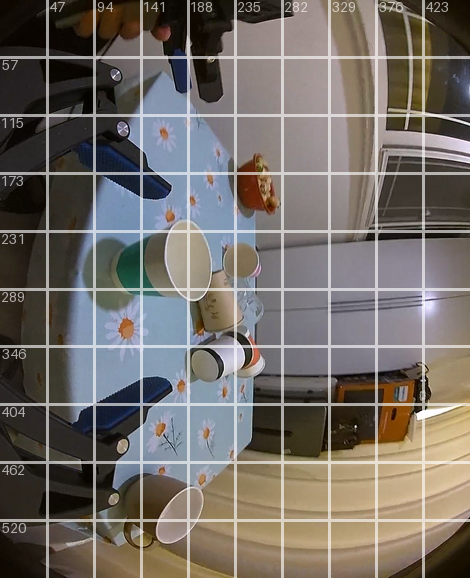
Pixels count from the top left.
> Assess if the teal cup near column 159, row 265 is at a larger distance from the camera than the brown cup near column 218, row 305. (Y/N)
N
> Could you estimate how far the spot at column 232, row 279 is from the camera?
0.426 metres
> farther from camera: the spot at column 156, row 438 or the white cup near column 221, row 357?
the white cup near column 221, row 357
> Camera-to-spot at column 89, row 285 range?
0.187 metres
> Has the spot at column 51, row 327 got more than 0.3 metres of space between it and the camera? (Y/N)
N
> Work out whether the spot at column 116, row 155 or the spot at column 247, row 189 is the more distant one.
the spot at column 247, row 189
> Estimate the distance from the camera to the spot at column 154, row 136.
0.272 metres
